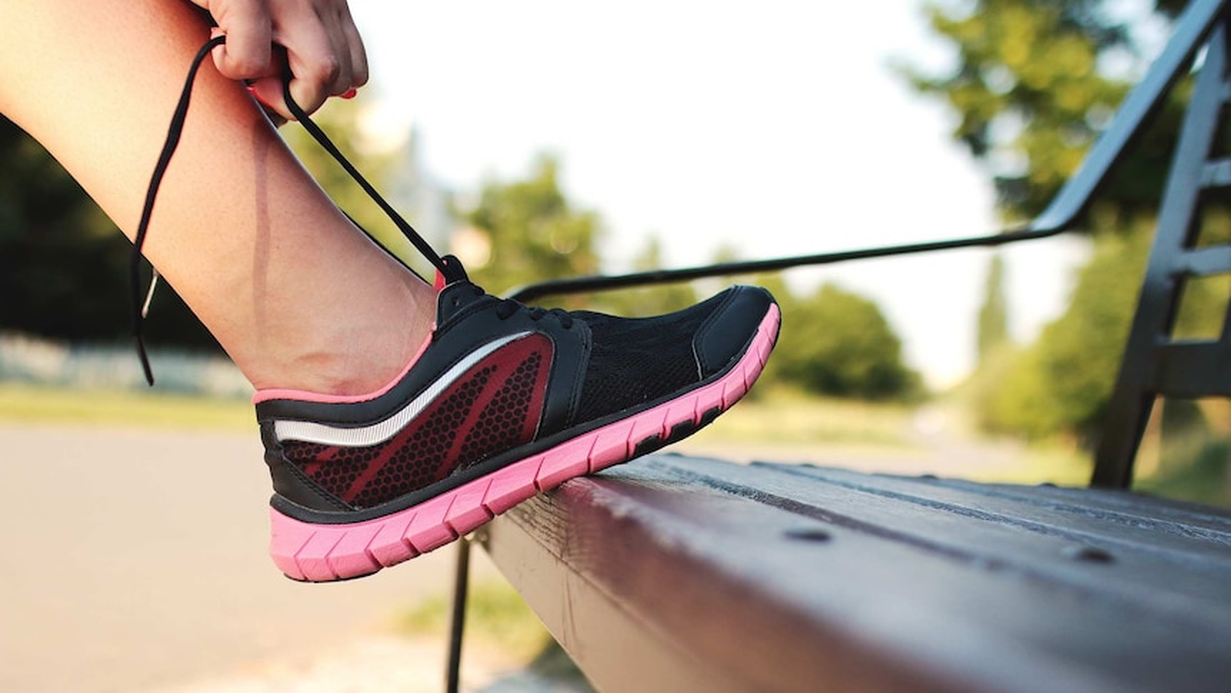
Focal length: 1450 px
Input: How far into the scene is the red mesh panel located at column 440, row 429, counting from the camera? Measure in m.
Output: The distance between the lens and the red mesh panel located at column 440, row 429 is 0.707 metres.
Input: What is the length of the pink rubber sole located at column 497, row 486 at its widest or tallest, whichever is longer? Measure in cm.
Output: Tip to tip, the pink rubber sole located at column 497, row 486 measures about 25.9 centimetres.
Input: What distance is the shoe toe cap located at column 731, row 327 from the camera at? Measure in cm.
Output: From the viewpoint of this photo, the shoe toe cap located at column 731, row 327 is 75.2 centimetres away.
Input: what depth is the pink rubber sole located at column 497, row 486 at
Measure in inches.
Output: The z-distance from the camera to the pink rubber sole located at column 497, row 486 is 27.6 inches.
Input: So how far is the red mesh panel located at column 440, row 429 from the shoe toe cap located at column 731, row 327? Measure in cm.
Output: distance from the red mesh panel located at column 440, row 429 to the shoe toe cap located at column 731, row 327 is roughly 16.0 centimetres
